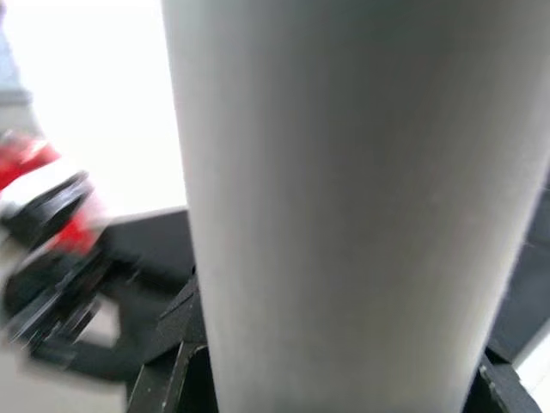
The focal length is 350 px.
From this vantage point, how far off is the spot at pixel (383, 168), in millimetres? Roughly is fine. 42
From this vantage point, how far off is the leg at pixel (345, 207), in millimetres? Roughly is fine. 44
From this vantage point, how far off is the spot at pixel (253, 196), in millimetres? Roughly is fine. 47
From this vantage point, how far off is the spot at pixel (466, 385), in millimetres? Roughly is fine. 64
From this vantage point, how far off is the spot at pixel (431, 111), in millimetres? Roughly is fine. 39
From this vantage point, how far off is the spot at pixel (440, 299), in millimetres? Roughly is fine. 51
What's the depth to the spot at pixel (326, 351), in millimetres? Roughly is fine. 55
